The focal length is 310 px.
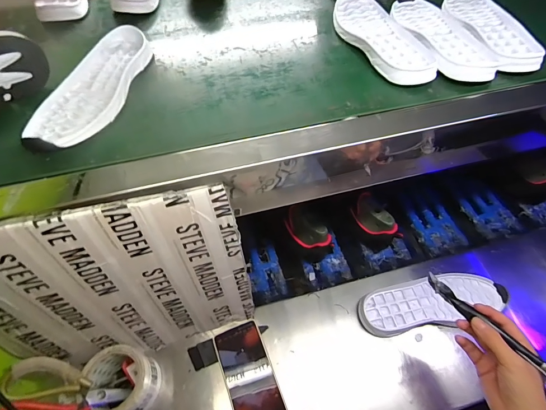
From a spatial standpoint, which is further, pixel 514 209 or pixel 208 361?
pixel 514 209

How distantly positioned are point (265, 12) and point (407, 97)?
32.0cm

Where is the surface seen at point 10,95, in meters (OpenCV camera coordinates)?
(-0.352, -0.147, 0.435)

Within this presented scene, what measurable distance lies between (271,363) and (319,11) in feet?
2.059

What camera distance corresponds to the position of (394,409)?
1.578 ft

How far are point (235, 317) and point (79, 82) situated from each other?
440 millimetres

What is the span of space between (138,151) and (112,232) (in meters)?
0.099

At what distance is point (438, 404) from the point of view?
0.501 meters

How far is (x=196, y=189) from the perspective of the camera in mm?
348

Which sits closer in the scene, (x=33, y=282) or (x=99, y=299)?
(x=33, y=282)

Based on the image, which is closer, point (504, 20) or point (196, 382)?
point (504, 20)

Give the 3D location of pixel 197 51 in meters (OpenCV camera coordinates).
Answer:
(-0.119, -0.242, 0.500)

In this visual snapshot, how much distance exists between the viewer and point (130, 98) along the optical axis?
17.10 inches

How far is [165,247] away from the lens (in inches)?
15.24

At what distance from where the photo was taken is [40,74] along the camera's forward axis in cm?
44.4

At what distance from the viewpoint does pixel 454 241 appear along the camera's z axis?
2.309 feet

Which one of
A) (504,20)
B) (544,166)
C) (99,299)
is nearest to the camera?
(99,299)

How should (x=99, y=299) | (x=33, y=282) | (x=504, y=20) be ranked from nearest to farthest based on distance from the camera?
(x=33, y=282), (x=99, y=299), (x=504, y=20)

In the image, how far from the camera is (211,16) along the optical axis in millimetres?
572

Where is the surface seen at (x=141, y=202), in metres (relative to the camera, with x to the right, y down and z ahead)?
(-0.138, -0.003, 0.337)

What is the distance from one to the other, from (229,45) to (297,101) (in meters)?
0.179

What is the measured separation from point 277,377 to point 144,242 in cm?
32.7

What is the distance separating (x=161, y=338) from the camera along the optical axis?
1.786 ft
